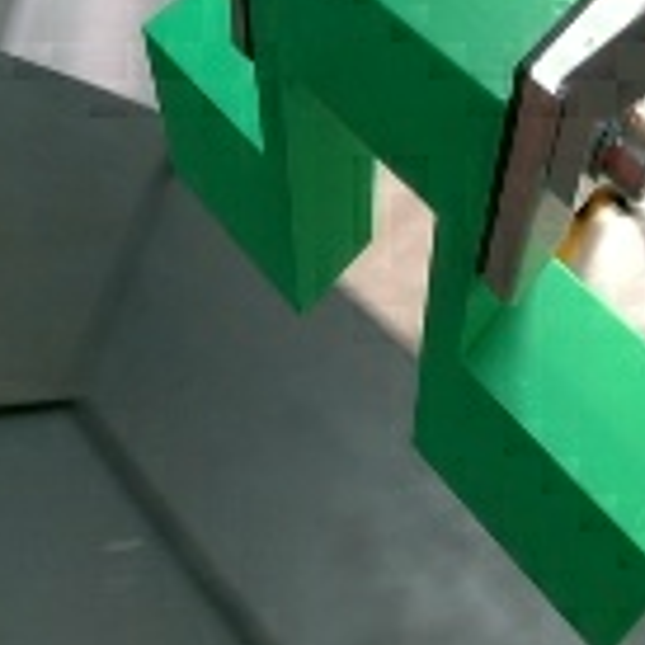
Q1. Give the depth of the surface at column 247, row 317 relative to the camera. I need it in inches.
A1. 23.7 in.

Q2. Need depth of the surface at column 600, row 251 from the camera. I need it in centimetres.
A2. 54.9 cm.

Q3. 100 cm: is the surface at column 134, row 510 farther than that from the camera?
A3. No.

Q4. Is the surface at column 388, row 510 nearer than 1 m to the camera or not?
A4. Yes.

